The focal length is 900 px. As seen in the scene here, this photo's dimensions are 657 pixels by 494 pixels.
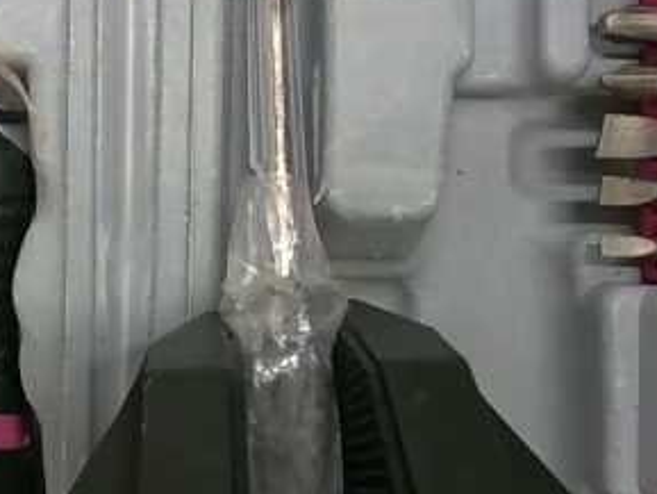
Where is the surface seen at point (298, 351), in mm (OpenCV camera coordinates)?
(-3, 11, 97)

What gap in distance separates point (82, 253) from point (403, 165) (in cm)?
4.2

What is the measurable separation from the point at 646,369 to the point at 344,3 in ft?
0.202

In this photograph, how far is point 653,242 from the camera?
12.4cm

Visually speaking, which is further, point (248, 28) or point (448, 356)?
point (248, 28)

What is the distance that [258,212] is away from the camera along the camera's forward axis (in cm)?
10.6

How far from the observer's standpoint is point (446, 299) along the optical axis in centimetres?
12.5

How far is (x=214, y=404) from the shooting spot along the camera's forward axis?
7.6 cm

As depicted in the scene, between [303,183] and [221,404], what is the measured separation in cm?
4.1

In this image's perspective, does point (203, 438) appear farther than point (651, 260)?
No

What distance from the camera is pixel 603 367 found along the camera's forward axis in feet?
0.404

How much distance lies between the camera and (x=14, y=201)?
0.110 metres

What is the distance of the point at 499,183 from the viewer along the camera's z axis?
128mm

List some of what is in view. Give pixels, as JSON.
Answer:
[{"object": "clear-handled screwdriver", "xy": [271, 55]}]

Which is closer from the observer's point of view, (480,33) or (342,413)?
(342,413)

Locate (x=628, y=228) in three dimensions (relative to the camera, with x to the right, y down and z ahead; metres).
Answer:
(0.042, -0.002, 0.131)

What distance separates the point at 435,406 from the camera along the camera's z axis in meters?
0.076

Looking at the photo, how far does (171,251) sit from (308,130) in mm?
24
